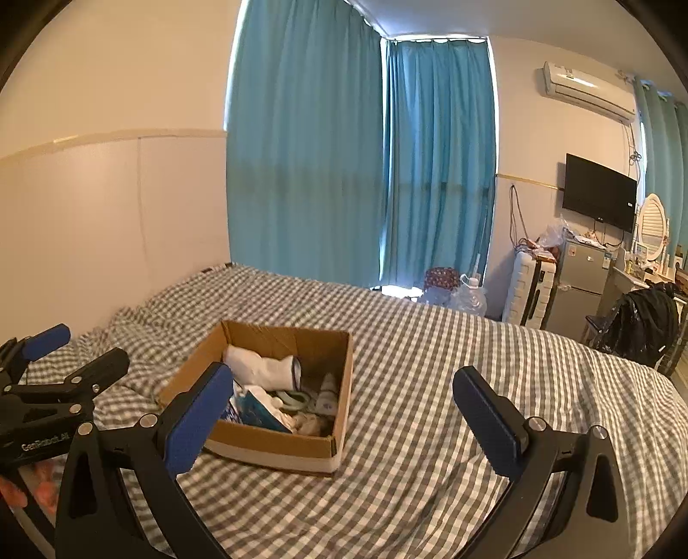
how far behind the point at 279,307, depth-wise, is the point at 478,167? Round it.

How much farther the point at 478,167 is than the point at 279,307 from the camera: 4 feet.

What's the distance to the point at 307,84 from the camera position? Round it.

The point at 307,84 appears at a camera distance of 4 feet.

In this image, is the point at 326,124 over 2 feet away from the camera?

Yes

The point at 346,78 or the point at 392,386: which one is farther away from the camera?

Between the point at 346,78 and the point at 392,386, the greater distance from the camera belongs to the point at 346,78.

Tell me the distance from the viewpoint to the point at 509,302. Round it.

Seen from the camera, the point at 509,302 lies at a depth of 5 feet.

How far is the point at 346,78 to the point at 279,307? Round it.

Straight-line distance, the point at 346,78 to the point at 279,307: 5 feet.

